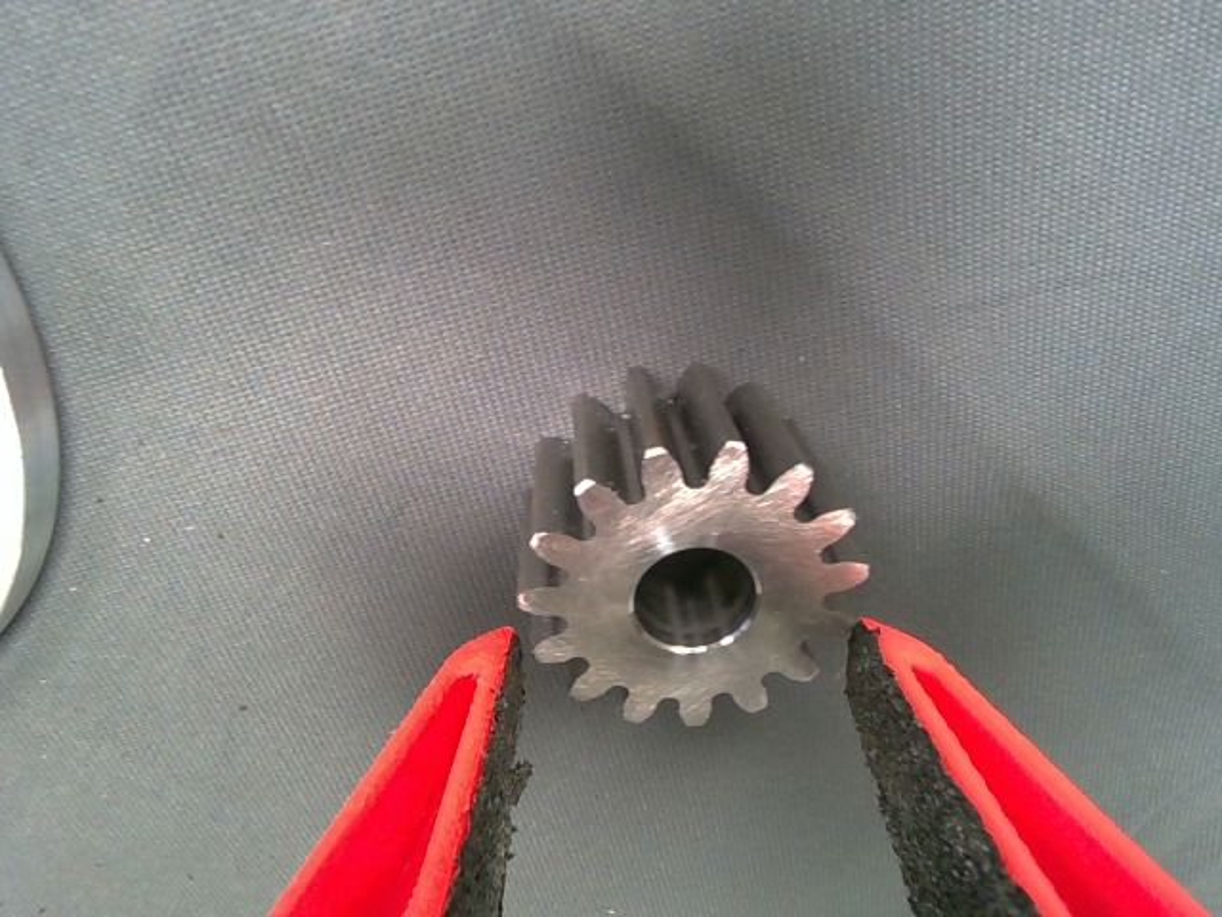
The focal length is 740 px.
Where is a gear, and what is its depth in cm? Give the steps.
Position in the image: (690, 606)
Endpoints: (573, 409), (764, 687)
Span in the image = sqrt((764 - 573)^2 + (687 - 409)^2) = 337 px
Real span: about 4.4 cm
Depth = focal length * real span / span in the image = 740 * 4.4 / 337 = 9.7 cm
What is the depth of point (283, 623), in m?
0.114
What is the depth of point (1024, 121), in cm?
8.7
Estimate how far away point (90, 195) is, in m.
0.083
